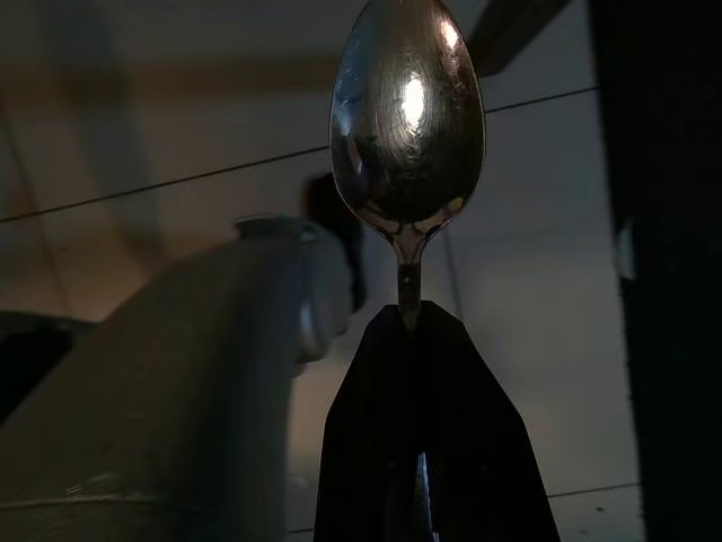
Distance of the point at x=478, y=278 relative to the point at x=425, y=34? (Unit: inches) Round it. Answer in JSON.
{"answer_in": 21}
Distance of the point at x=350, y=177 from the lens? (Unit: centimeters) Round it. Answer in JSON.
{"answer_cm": 11}
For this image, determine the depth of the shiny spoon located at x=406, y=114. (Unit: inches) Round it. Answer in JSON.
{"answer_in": 4}
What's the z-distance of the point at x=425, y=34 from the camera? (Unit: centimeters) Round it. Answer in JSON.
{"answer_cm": 10}
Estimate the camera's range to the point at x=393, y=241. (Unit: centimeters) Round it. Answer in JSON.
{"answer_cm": 11}
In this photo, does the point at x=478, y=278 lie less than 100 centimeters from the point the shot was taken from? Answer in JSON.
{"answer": true}
